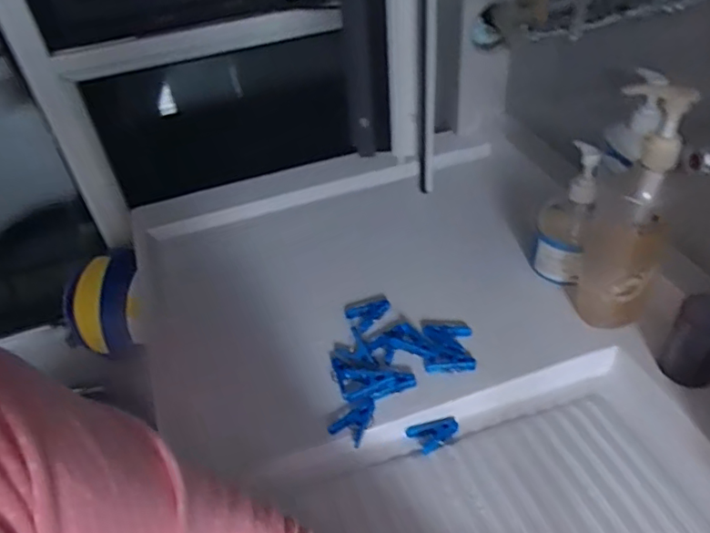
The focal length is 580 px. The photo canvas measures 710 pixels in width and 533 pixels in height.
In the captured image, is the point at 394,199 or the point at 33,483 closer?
the point at 33,483

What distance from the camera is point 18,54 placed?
0.880 m

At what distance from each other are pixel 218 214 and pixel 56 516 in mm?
719

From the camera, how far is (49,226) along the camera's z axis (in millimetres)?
1400

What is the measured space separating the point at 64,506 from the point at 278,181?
0.754 metres

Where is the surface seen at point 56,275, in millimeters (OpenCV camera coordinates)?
(-771, 27, 1510)

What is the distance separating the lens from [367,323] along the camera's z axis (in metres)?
0.701

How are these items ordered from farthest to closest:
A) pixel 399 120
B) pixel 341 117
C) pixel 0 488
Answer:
pixel 341 117 > pixel 399 120 > pixel 0 488

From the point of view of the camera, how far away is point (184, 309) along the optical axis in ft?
3.289

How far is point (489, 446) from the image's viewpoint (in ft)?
1.878

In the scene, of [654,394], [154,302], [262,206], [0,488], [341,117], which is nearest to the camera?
[0,488]

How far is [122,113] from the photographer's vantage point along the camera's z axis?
1.061 meters

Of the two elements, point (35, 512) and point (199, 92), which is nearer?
point (35, 512)

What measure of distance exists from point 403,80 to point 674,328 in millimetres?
386

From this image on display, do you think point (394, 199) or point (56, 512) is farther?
point (394, 199)

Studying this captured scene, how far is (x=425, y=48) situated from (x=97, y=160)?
0.723 metres

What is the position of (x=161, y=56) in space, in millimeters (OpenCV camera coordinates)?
(-307, -330, 953)

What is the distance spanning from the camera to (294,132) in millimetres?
1219

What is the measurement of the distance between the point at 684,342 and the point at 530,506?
0.819 ft

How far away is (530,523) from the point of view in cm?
50.7

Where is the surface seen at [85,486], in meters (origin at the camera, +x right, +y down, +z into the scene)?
(-0.108, 0.089, 0.227)

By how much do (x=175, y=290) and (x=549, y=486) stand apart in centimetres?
69.3

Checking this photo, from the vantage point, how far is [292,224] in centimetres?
93.2
